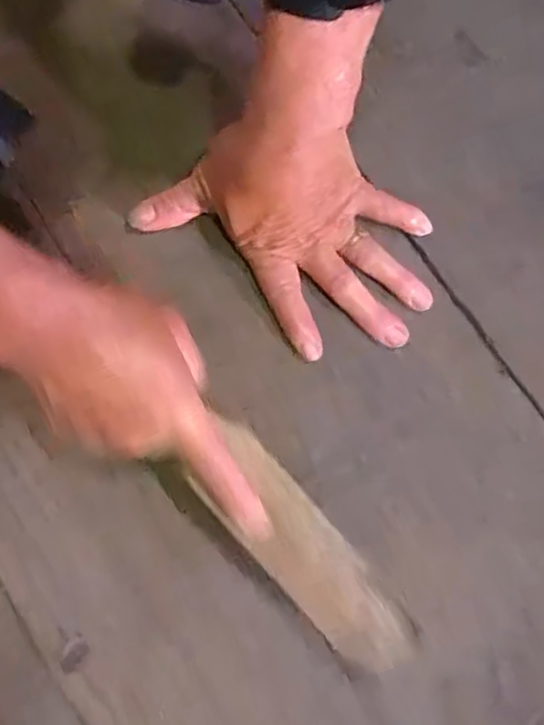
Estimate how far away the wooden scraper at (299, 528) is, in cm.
30.8
